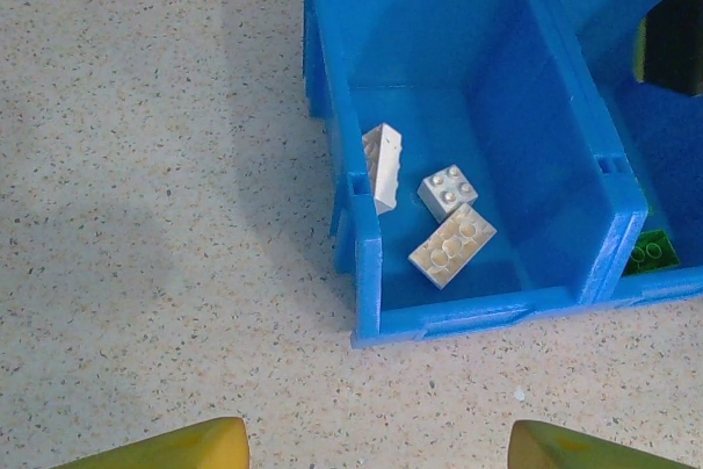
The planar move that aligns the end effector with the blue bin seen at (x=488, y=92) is 9 cm to the right and 4 cm up.
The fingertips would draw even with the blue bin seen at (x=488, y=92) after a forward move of 32 cm.
